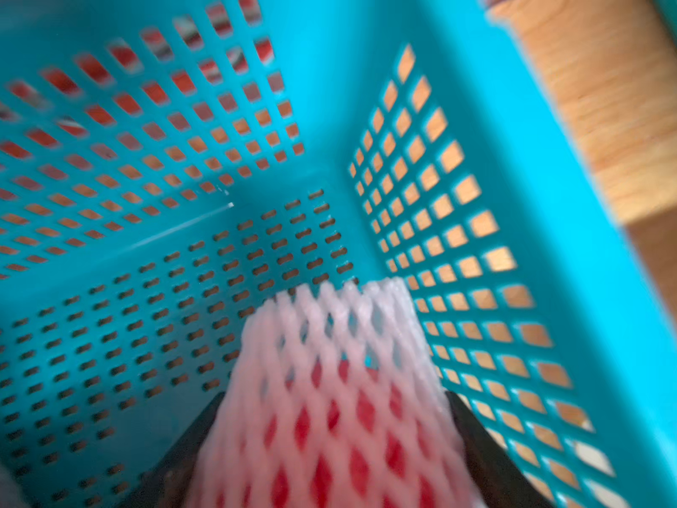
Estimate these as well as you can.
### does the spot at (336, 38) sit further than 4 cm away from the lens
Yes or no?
Yes

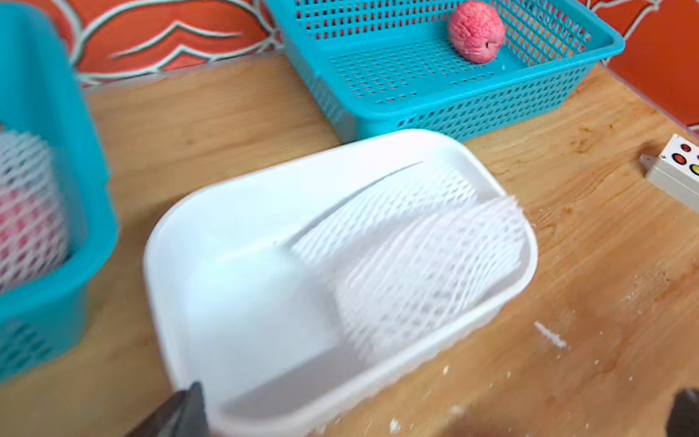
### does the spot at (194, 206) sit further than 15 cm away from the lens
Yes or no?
Yes

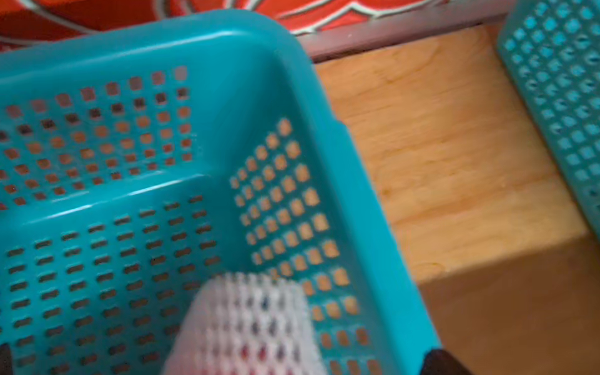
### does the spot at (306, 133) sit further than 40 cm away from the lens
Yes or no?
No

